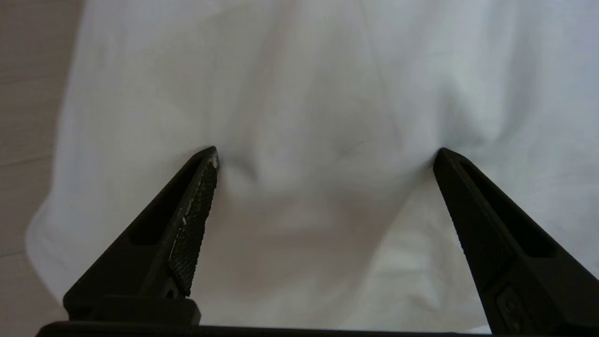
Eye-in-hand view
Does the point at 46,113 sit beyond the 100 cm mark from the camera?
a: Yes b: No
b
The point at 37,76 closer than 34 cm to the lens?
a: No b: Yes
a
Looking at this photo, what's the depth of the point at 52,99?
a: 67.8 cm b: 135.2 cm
a
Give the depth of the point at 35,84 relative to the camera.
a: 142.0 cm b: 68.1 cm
b
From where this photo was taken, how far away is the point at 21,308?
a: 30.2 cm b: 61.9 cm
b
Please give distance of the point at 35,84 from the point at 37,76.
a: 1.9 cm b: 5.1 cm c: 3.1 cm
a
